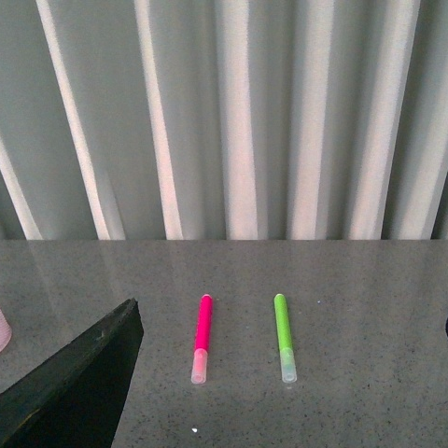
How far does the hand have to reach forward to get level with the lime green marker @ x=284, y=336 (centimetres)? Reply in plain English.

The axial distance from the jaws to the lime green marker @ x=284, y=336 is 24.6 cm.

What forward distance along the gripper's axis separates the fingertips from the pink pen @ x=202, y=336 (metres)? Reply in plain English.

The fingertips would come level with the pink pen @ x=202, y=336 after a forward move of 0.244 m.

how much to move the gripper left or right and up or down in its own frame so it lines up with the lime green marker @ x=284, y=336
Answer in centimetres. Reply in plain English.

To line the gripper up with the lime green marker @ x=284, y=336 in its own frame, it should move 2.2 cm to the right and 26.6 cm down.

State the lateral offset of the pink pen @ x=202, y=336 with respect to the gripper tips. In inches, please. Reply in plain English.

Compared with the fingertips, the pink pen @ x=202, y=336 sits off to the side by 3.0 in to the left.

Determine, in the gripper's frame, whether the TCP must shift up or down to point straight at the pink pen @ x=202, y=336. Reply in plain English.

In the gripper frame, pointing straight at the pink pen @ x=202, y=336 requires the gripper to move down.

